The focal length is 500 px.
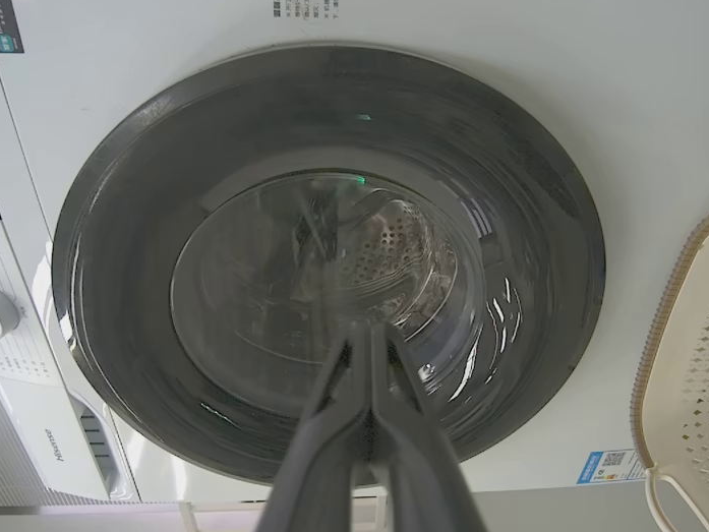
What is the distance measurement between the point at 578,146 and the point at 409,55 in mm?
164

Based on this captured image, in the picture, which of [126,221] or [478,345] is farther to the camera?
[478,345]

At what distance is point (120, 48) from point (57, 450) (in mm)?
464

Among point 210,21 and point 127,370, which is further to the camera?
point 127,370

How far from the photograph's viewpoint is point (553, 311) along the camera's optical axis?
44.5 centimetres

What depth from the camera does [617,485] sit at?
789 millimetres

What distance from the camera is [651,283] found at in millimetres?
476

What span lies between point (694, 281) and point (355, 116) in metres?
0.342

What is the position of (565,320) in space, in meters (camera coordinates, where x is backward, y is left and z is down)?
(-0.450, -0.186, 0.048)

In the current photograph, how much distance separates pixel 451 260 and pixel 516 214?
0.102m

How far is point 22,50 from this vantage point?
344 mm

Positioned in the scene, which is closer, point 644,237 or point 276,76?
point 276,76

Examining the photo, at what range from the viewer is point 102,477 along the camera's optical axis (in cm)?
60.1

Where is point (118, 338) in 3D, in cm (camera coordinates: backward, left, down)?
(-44.3, 20.6, 6.3)

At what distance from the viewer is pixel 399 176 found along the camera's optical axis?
40.5 centimetres

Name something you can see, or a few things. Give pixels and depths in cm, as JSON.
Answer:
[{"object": "door", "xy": [518, 195], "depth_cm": 38.1}]

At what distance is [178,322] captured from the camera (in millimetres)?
474

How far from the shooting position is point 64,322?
423 millimetres
